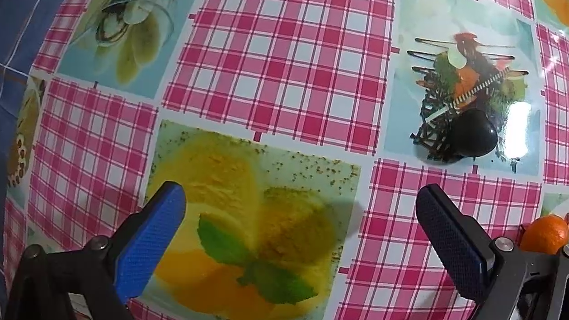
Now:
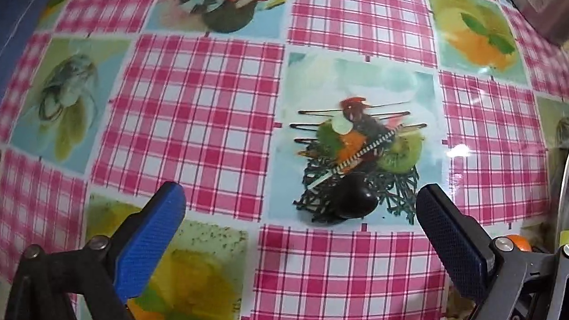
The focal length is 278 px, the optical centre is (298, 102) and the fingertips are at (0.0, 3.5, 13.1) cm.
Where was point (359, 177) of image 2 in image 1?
[480, 113]
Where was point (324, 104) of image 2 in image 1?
[439, 34]
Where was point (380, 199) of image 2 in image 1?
[496, 139]
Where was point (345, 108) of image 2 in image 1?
[459, 42]
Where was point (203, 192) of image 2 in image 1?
[311, 119]
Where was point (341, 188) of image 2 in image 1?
[459, 124]
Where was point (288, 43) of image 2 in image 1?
out of view
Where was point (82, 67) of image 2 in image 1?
out of view
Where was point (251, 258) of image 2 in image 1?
[361, 198]
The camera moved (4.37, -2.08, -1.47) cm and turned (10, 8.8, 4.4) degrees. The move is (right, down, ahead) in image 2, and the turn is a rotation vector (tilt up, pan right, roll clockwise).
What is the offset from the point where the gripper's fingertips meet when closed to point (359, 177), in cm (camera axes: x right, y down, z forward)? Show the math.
Match in image 1: (480, 113)
Lens distortion: too large to triangulate
Depth by eye ≈ 14.8 cm
Right of the camera ≈ 3.4 cm
Down from the camera ≈ 4.2 cm
From the fingertips = (right, down, depth) − fingertips = (3.4, 4.2, 14.8) − (0.0, 3.5, 13.1) = (3.4, 0.7, 1.7) cm
Would closing now pinch that exact spot? maybe
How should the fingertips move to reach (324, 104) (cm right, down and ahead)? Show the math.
Match in image 1: (439, 34)
Lens distortion: too large to triangulate
Depth by eye ≈ 18.6 cm
Right of the camera = (x − centre x) × depth ÷ focal length = (324 − 298) × 18.6 ÷ 278 = 1.7 cm
Down from the camera = (y − centre y) × depth ÷ focal length = (104 − 102) × 18.6 ÷ 278 = 0.1 cm
From the fingertips = (right, down, depth) − fingertips = (1.7, 0.1, 18.6) − (0.0, 3.5, 13.1) = (1.7, -3.4, 5.5) cm
Would closing now pinch that exact spot? no
